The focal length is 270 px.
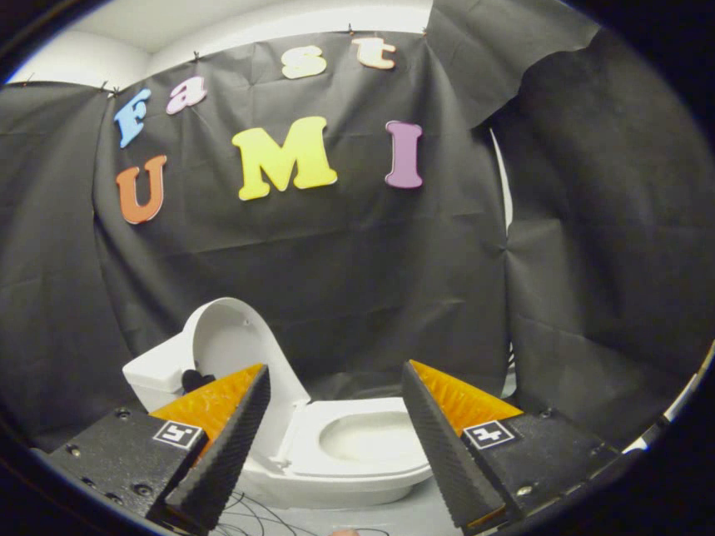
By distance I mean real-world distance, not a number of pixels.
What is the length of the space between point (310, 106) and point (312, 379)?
1.385 meters

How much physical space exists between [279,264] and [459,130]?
0.944 m

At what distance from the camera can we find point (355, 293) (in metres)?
1.093

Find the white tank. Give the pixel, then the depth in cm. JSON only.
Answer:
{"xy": [158, 373], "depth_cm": 30.2}

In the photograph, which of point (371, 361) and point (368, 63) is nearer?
point (368, 63)

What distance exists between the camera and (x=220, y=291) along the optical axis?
1.024m

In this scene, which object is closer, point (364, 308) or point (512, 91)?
point (512, 91)

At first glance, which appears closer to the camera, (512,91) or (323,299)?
(512,91)

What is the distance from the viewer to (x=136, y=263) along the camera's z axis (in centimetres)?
95.2

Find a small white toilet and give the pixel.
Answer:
(333, 459)

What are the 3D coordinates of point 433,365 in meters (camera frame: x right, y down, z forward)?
(0.363, 0.528, 1.155)

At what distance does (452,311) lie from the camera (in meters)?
1.093

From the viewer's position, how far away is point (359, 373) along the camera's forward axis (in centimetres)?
120.4

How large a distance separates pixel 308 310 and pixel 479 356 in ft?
2.576

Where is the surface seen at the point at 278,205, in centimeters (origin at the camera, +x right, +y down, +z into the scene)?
(-29.8, -27.0, 96.2)

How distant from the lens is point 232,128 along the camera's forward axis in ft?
2.836

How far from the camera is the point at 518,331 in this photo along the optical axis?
82.2cm

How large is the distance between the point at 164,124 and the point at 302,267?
3.490 ft

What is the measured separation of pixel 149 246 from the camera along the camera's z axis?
949 mm

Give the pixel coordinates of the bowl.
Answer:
(374, 440)
